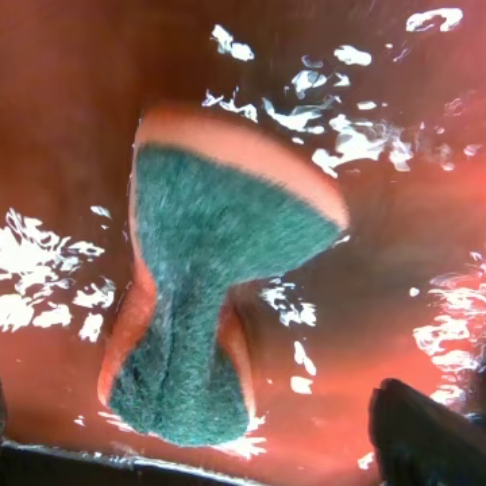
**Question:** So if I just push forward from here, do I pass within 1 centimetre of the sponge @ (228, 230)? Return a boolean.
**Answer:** false

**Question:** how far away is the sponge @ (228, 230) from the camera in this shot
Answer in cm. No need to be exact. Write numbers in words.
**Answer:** ten centimetres

